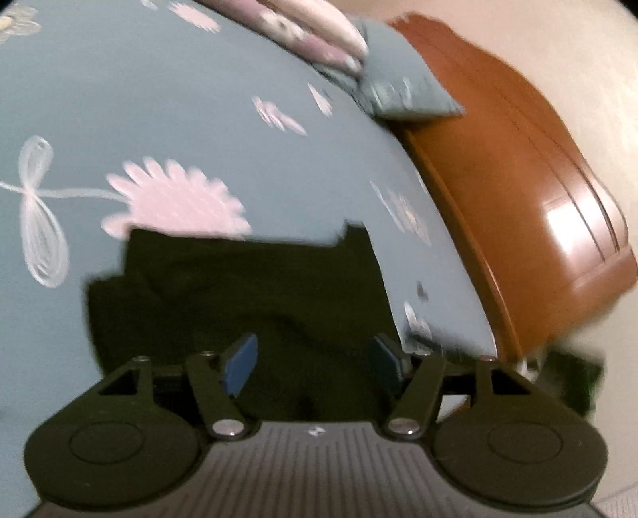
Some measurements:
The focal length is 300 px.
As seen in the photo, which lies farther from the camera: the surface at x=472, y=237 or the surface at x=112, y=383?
The surface at x=472, y=237
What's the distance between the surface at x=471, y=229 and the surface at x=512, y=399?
969mm
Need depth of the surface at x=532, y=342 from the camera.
724mm
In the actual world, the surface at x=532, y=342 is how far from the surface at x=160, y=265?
974mm
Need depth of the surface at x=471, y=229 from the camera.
904mm
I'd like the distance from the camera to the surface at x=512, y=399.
63mm
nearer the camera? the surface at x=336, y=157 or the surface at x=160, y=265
The surface at x=160, y=265
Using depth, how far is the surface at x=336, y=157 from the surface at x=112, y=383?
565mm
